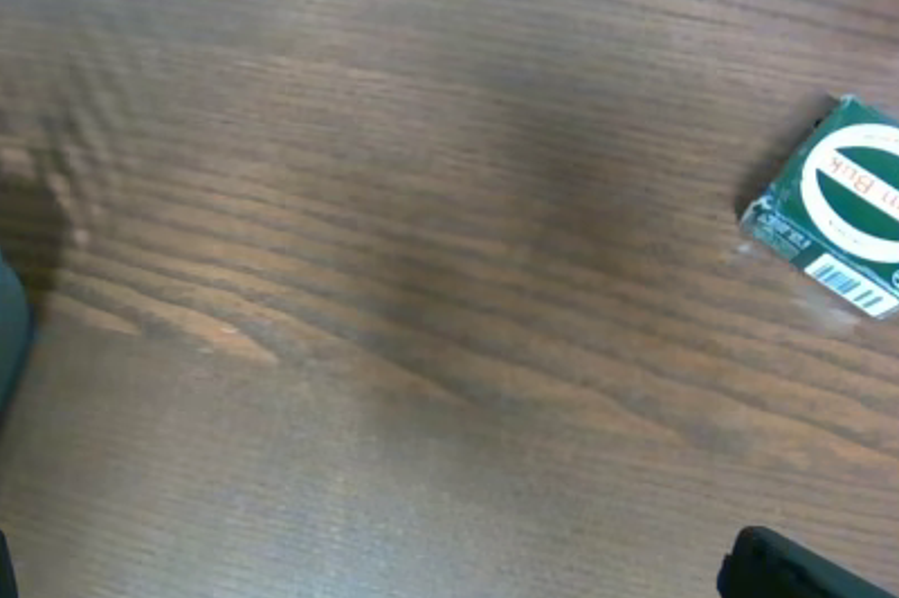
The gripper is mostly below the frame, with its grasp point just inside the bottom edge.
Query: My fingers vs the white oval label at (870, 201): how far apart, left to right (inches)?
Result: right by 7.6 inches
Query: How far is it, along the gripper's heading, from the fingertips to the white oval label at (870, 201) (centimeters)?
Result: 19.5 centimeters
